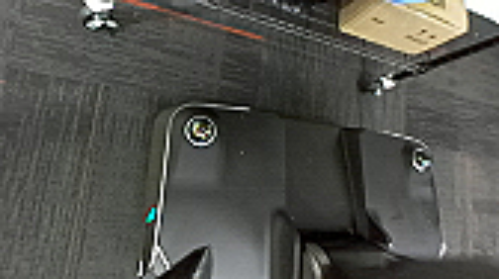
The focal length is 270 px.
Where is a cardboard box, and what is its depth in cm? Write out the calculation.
Position in the image: (408, 28)
Opposite edges: (340, 26), (467, 26)
Span in the image = 467 − 340 = 127 px
Real span ≈ 29.5 cm
Distance = focal length × real span ÷ span in the image = 270 × 29.5 ÷ 127 = 62.7 cm
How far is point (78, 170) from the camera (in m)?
0.631
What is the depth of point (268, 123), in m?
0.529
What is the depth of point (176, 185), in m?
0.437
